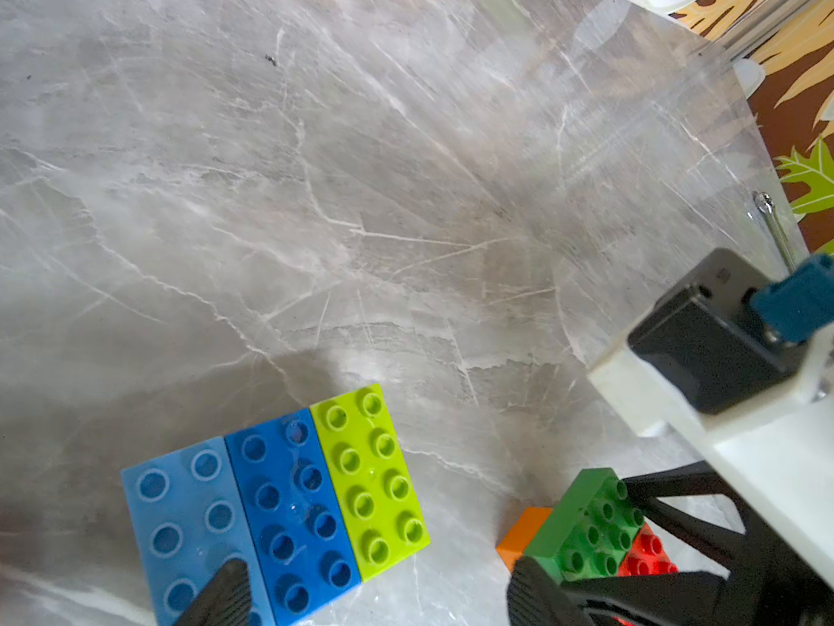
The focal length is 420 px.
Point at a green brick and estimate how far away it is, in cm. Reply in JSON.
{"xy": [354, 426], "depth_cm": 16.6}
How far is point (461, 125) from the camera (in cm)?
30.0
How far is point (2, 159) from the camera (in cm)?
17.2
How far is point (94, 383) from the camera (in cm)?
16.6
